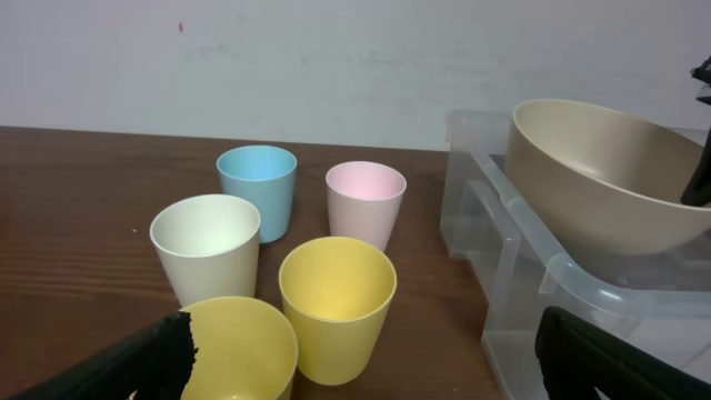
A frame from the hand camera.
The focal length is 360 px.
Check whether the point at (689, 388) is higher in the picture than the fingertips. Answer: no
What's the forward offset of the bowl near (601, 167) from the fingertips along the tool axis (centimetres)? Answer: 26.1
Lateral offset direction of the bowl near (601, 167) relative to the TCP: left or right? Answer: right
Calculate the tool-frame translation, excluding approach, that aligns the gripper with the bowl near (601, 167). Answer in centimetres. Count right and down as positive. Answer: 24.0, 5.3
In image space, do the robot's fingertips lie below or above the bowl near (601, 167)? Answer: below
